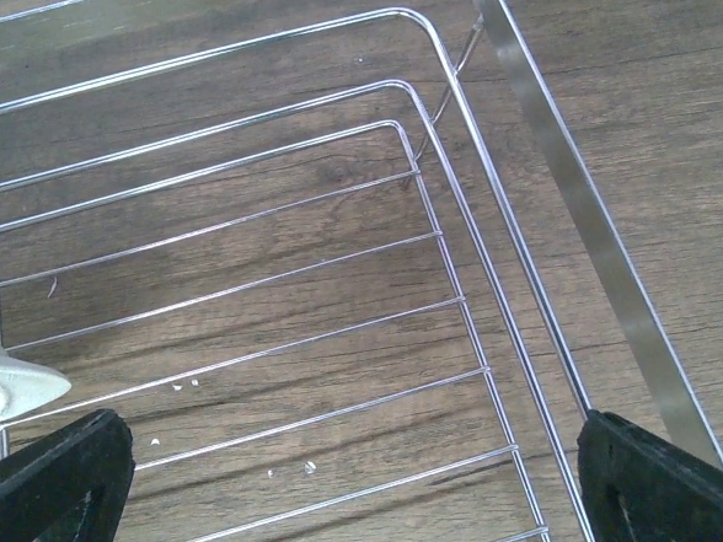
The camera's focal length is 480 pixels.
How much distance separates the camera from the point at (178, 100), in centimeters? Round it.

Approximately 26 centimeters.

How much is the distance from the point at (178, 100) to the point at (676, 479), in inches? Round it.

Approximately 11 inches.

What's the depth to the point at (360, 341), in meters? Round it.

Approximately 0.22 meters.

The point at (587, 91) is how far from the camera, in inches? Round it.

Approximately 10 inches.

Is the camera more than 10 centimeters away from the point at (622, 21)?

Yes.

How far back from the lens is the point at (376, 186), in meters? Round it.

Approximately 0.24 meters.

